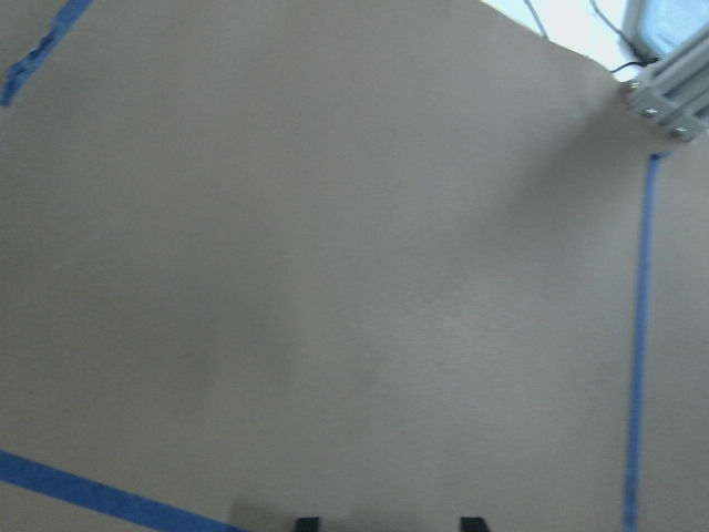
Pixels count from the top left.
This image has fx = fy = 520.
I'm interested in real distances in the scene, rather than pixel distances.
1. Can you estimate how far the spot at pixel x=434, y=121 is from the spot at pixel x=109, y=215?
Around 0.212 metres.
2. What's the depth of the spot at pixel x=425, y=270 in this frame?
Around 0.304 metres.
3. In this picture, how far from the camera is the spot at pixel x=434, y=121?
Around 0.347 metres.
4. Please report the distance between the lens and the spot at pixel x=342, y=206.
Around 0.299 metres.
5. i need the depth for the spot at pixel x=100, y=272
Around 0.240 metres.
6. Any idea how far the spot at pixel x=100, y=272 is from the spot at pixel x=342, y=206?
Around 0.132 metres.
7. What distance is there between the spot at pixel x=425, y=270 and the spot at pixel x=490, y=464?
Around 0.112 metres.
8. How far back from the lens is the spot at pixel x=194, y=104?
Around 0.287 metres.
